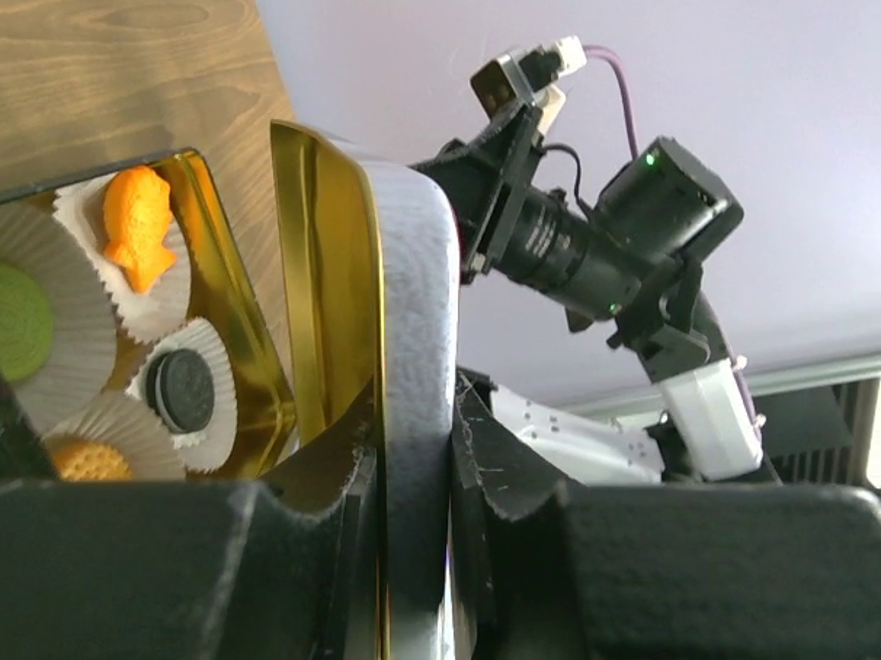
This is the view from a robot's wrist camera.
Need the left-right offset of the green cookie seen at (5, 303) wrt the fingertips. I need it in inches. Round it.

6 left

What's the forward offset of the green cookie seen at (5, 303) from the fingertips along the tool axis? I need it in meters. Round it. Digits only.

0.05

